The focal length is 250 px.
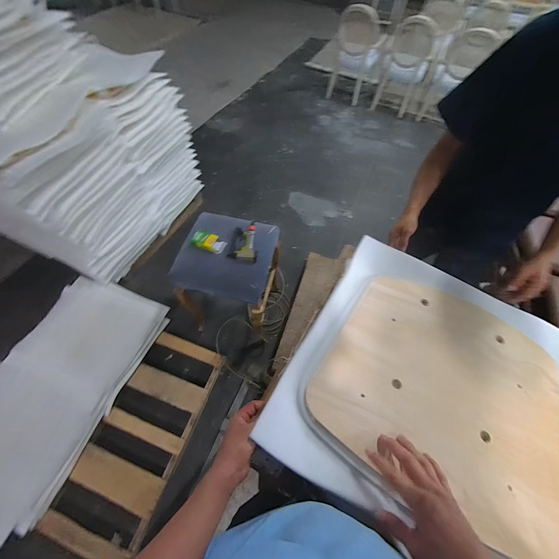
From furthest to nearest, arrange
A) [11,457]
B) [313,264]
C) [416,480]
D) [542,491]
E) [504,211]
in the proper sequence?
[313,264]
[11,457]
[504,211]
[542,491]
[416,480]

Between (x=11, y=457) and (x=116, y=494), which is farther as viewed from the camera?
(x=116, y=494)

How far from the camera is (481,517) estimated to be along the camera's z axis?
1.307 feet

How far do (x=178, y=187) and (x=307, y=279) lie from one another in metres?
1.221

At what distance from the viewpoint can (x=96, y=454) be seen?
1.267 m

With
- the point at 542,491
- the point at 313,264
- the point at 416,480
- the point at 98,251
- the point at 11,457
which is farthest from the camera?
the point at 313,264

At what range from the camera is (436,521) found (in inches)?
12.96

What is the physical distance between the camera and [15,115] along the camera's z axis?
1083 mm

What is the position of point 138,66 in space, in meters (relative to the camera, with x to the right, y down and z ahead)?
(-0.825, -1.244, 1.449)

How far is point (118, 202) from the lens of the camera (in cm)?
145.7

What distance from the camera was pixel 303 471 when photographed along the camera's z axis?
43.5 cm

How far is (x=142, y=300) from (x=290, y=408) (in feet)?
4.615

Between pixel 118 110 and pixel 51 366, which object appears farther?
pixel 51 366

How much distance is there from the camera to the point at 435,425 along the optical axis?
46.6 cm

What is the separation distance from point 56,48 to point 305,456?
184.1cm

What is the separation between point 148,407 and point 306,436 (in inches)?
52.54

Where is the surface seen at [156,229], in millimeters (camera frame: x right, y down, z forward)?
(-929, -380, 1869)

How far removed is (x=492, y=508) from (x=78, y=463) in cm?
164.9

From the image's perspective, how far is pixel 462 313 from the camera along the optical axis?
1.914 ft

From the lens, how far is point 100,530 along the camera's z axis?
118.5 centimetres

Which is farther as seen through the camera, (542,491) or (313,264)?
(313,264)

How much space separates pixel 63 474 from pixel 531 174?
7.237ft

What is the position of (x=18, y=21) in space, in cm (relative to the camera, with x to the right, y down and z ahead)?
(-100.8, -99.5, 95.7)
